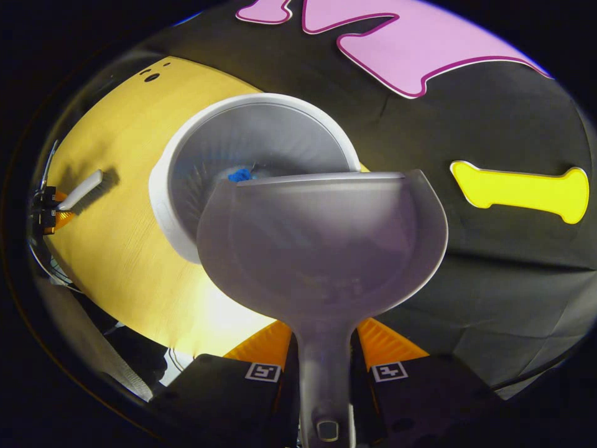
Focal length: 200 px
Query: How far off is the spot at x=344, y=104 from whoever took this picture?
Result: Around 26.8 cm.
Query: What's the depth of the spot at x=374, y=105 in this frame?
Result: Depth: 23.4 cm.
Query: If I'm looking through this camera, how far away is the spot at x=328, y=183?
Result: 18.2 cm or so.
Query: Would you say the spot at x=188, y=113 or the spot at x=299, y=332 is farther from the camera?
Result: The spot at x=188, y=113 sits farther back.
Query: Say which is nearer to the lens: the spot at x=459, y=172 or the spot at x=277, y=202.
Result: the spot at x=277, y=202
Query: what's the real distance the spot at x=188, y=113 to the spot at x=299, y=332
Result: Close to 48.3 cm.
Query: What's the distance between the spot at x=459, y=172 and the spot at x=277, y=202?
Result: About 29.4 cm apart.
